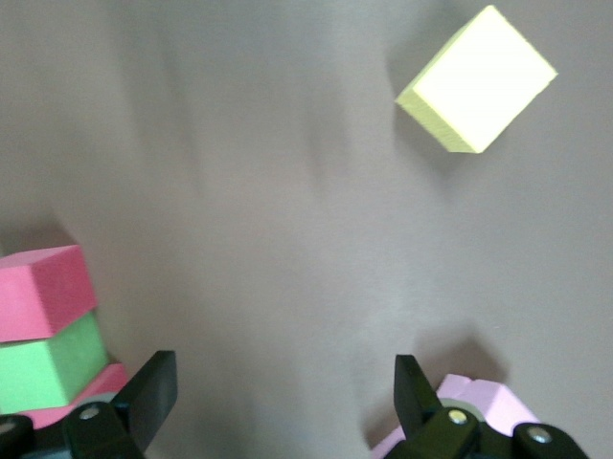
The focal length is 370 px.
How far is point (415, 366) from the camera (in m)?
0.14
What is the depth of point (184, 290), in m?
0.33
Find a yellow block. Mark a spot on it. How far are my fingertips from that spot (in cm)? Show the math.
Where the fingertips would meet: at (286, 373), depth ≈ 16.4 cm
Yellow block: at (486, 76), depth ≈ 22.2 cm
Forward = object depth - fingertip depth = 22.2 - 16.4 = 5.8 cm
Right of the fingertips ≈ 11.7 cm
Down from the fingertips ≈ -15.8 cm
Distance = √(forward² + right² + down²) = √(5.8² + 11.7² + (-15.8)²) = 20.5 cm
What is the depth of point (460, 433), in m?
0.10
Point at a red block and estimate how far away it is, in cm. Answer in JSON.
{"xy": [45, 284], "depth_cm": 28.5}
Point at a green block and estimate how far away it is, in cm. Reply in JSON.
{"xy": [45, 373], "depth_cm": 29.2}
